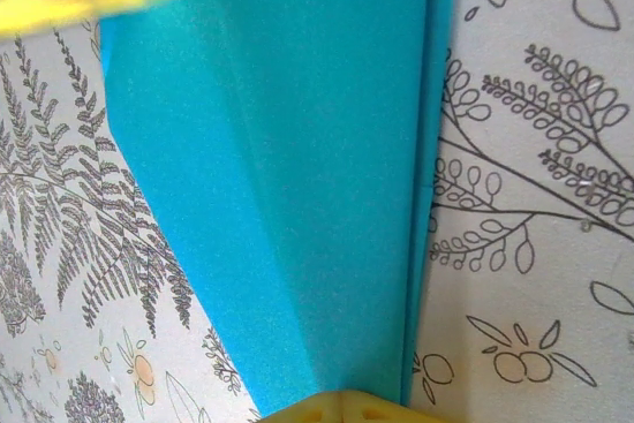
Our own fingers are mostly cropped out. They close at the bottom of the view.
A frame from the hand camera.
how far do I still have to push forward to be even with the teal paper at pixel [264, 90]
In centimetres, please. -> ~1.6 centimeters.
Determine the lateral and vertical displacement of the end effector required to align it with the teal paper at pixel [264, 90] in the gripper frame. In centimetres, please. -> 1.5 centimeters to the left / 6.2 centimeters up.
